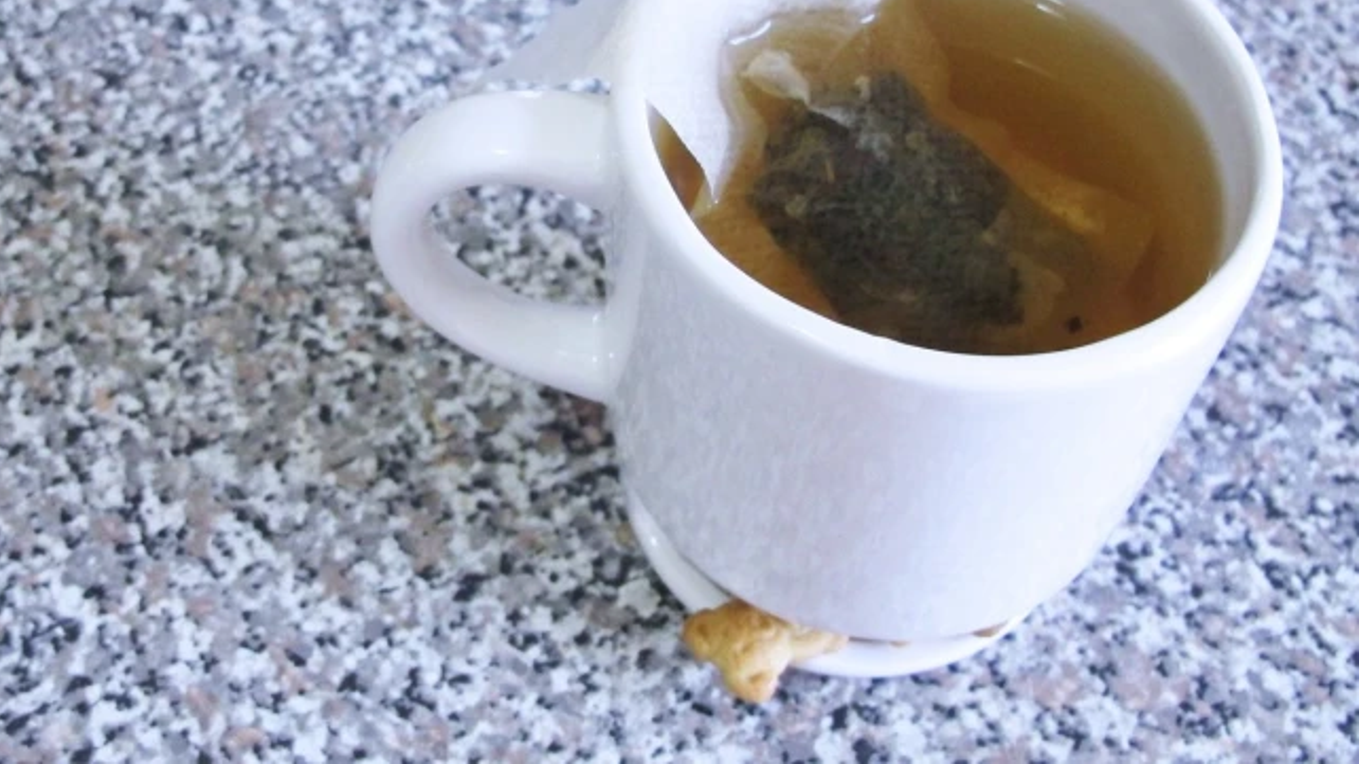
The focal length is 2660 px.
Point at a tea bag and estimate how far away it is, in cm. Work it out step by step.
Location: (919, 193)
Edge pixels: (750, 62), (1080, 307)
Apparent size = sqrt((1080 - 750)**2 + (307 - 62)**2) = 411 px
Actual size ~ 5.4 cm
Depth = focal length * actual size / apparent size = 2660 * 5.4 / 411 = 34.9 cm
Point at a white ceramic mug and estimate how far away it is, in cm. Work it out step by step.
Location: (824, 398)
Edge pixels: (430, 322), (1243, 303)
Apparent size = sqrt((1243 - 430)**2 + (322 - 303)**2) = 813 px
Actual size ~ 10.1 cm
Depth = focal length * actual size / apparent size = 2660 * 10.1 / 813 = 33.0 cm
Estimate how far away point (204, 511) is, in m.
0.379
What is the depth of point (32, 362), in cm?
39.5
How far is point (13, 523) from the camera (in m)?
0.377
